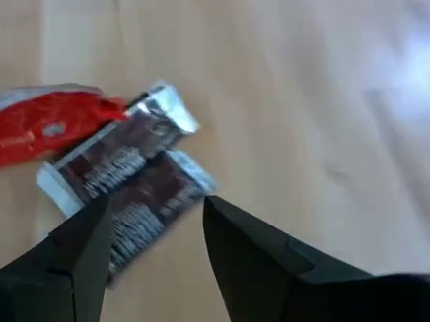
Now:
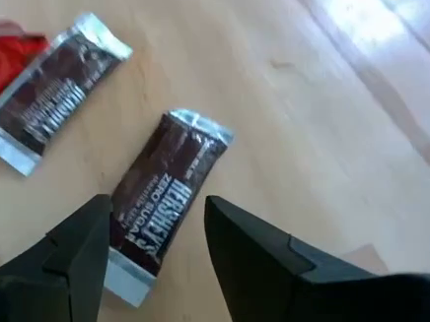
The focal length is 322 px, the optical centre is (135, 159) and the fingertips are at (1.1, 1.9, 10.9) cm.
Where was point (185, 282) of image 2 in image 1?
out of view
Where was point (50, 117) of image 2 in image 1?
[109, 180]
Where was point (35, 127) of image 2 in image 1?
[93, 186]
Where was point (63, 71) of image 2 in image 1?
[131, 138]
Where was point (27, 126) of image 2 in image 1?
[86, 184]
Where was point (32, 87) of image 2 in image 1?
[99, 149]
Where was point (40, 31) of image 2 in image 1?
[119, 96]
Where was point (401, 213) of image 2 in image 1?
out of view
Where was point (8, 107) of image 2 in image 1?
[74, 163]
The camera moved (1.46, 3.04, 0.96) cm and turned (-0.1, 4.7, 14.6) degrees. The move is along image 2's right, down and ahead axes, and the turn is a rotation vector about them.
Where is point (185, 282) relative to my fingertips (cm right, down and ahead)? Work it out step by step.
In image 1: out of view, so can't triangulate
Estimated depth ≈ 11.7 cm
Right of the camera = (x - centre x) × depth / focal length = (185 - 135) × 11.7 / 322 = 1.8 cm
Down from the camera = (y - centre y) × depth / focal length = (282 - 159) × 11.7 / 322 = 4.5 cm
From the fingertips = (right, down, depth) - fingertips = (1.8, 4.5, 11.7) - (1.1, 1.9, 10.9) = (0.7, 2.6, 0.8) cm
Between the fingers? no
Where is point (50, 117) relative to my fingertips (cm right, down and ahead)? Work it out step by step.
In image 1: (109, 180)
Lens distortion: small
Corrected for the turn = (109, 180) rotated by (0.1, -4.7, -14.6) degrees = (89, 189)
Disparity in y = 189 - 117 = 72 px
Pixels from centre = 189 - 159 = 30 px
Depth = (focal length × move down - pixels from centre × move ahead) / disparity = (322 × 3.04 - 30 × 0.96) / 72 = (978.88 - 28.8) / 72 = 950.08 / 72 = 13.2 cm
Right of the camera = (x - centre x) × depth / focal length = (50 - 135) × 13.2 / 322 = -3.5 cm
Down from the camera = (y - centre y) × depth / focal length = (117 - 159) × 13.2 / 322 = -1.7 cm
From the fingertips = (right, down, depth) - fingertips = (-3.5, -1.7, 13.2) - (1.1, 1.9, 10.9) = (-4.6, -3.6, 2.3) cm
Between the fingers? no
